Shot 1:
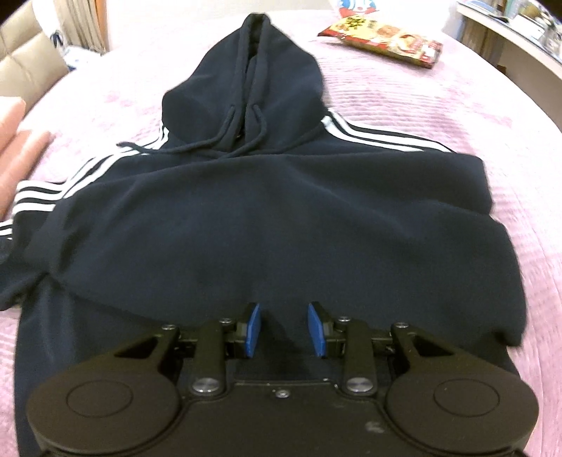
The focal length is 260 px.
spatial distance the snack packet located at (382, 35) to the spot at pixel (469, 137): 12.6in
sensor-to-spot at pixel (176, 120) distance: 10.9in
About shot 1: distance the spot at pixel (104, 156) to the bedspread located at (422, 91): 20.4in
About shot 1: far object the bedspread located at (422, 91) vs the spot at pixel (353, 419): the bedspread located at (422, 91)
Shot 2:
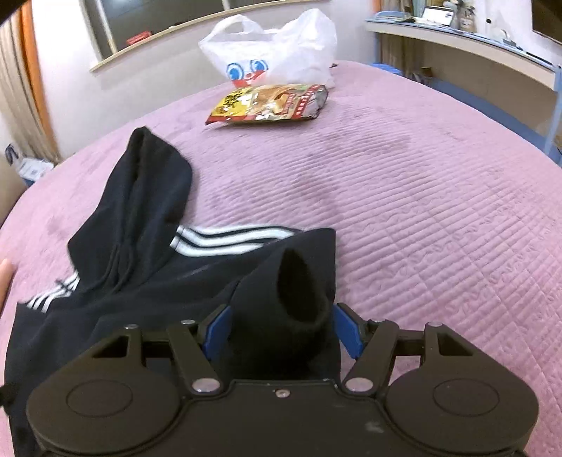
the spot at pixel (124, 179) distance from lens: 16.4in
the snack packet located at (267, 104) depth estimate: 20.5in
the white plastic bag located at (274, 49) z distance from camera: 26.8in
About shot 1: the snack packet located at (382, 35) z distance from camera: 15.9in
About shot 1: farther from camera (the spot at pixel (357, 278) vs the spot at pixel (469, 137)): the spot at pixel (469, 137)
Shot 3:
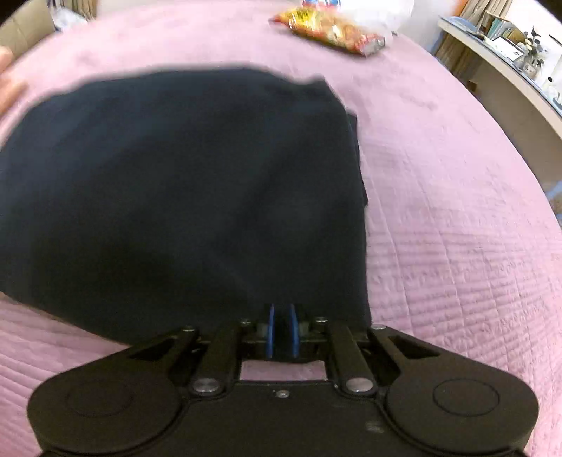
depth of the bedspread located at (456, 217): 12.9in
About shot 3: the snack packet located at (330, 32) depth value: 18.9in
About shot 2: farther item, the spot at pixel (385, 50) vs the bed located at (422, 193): the spot at pixel (385, 50)
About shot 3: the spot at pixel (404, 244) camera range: 11.3in
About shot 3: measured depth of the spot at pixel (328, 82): 17.0in
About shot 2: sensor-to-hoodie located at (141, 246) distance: 13.2in
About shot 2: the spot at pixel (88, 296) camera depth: 11.4in
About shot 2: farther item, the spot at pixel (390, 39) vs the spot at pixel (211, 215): the spot at pixel (390, 39)
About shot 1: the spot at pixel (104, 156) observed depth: 11.6in
